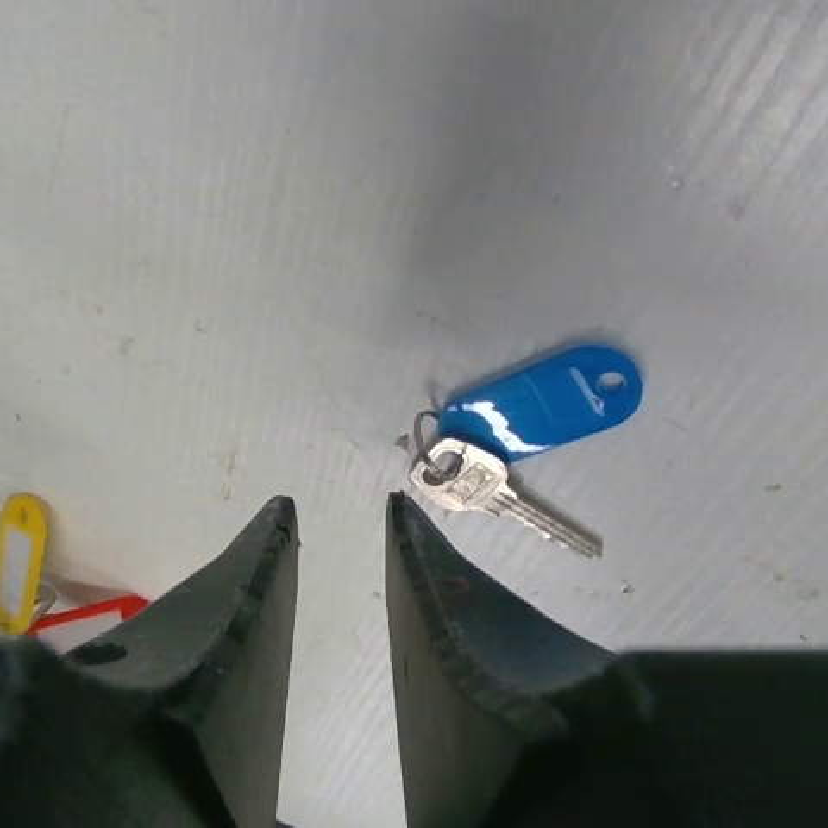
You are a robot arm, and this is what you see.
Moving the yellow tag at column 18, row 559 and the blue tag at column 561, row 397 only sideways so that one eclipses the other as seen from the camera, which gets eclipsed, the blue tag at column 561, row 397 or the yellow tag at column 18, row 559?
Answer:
the yellow tag
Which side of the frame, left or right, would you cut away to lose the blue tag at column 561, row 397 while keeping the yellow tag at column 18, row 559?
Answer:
right
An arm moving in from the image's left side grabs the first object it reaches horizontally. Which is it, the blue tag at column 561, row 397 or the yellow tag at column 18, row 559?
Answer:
the yellow tag
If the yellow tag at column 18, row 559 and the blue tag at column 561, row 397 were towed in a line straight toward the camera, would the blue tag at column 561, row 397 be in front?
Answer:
yes
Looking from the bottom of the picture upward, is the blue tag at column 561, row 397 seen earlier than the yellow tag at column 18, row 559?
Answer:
no
